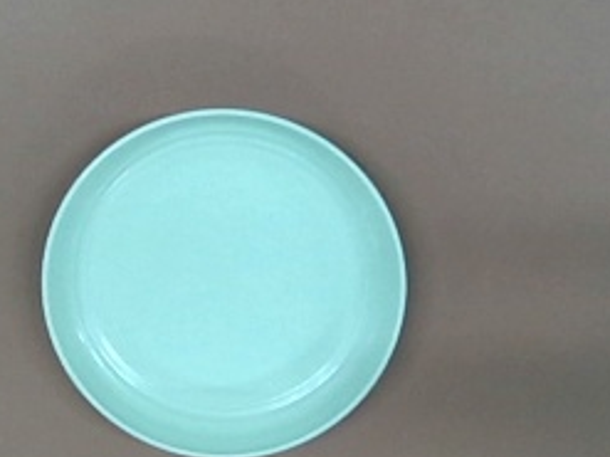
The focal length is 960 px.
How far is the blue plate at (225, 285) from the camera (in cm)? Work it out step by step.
Actual span ≈ 19.8 cm
Edge pixels: (43, 284), (403, 284)
Apparent span = 403 - 43 = 360 px
Depth = focal length * actual span / apparent span = 960 * 19.8 / 360 = 52.8 cm
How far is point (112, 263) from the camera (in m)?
0.537
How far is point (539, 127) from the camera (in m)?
0.526
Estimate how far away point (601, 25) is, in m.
0.515
